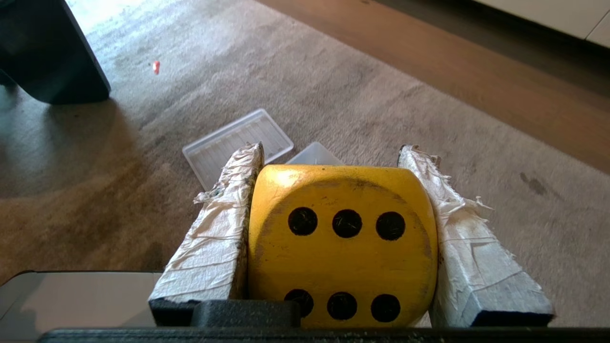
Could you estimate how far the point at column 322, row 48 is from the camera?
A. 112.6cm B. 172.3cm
A
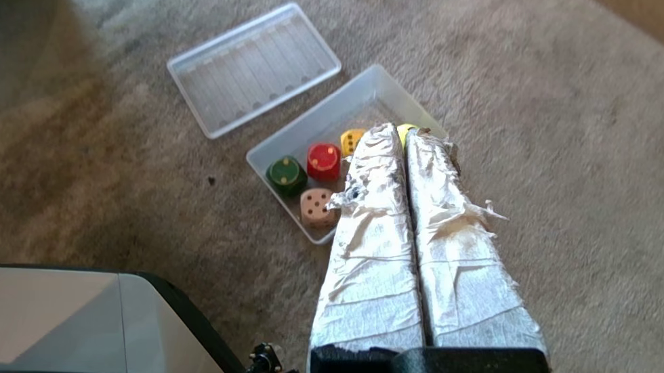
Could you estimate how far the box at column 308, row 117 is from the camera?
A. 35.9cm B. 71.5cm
B
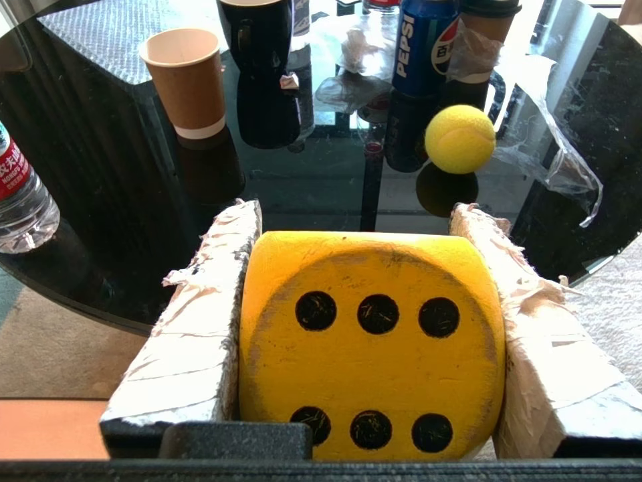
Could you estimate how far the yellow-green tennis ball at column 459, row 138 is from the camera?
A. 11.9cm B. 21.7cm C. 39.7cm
C
